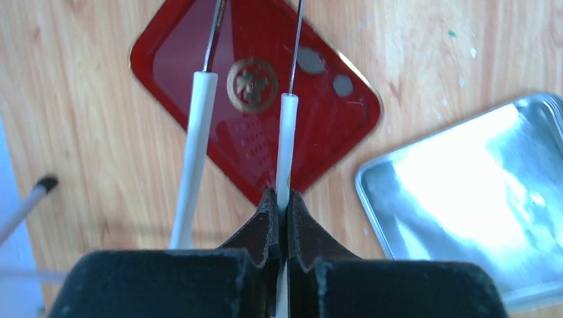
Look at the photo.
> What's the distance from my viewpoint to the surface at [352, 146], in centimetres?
28.5 cm
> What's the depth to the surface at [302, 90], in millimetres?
286 mm
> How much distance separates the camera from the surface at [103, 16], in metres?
0.323 m
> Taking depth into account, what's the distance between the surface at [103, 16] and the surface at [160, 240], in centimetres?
27.2 cm
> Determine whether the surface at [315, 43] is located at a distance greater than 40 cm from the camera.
no
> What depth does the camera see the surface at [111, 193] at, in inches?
14.3 in
